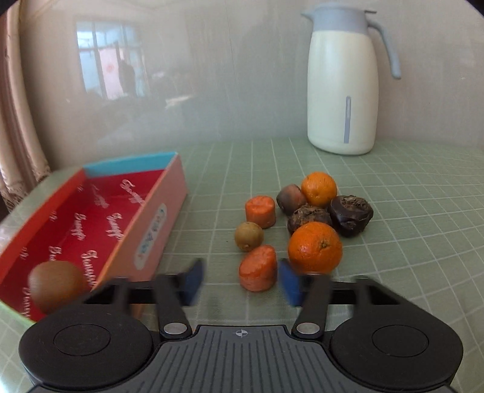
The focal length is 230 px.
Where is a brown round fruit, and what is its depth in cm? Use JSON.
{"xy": [249, 235], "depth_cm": 19.0}
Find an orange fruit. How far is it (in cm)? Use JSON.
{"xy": [315, 247], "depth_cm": 15.3}
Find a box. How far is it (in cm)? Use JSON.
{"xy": [109, 220], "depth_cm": 26.1}
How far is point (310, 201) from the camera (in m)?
0.233
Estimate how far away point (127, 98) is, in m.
0.431
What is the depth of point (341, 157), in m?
0.347
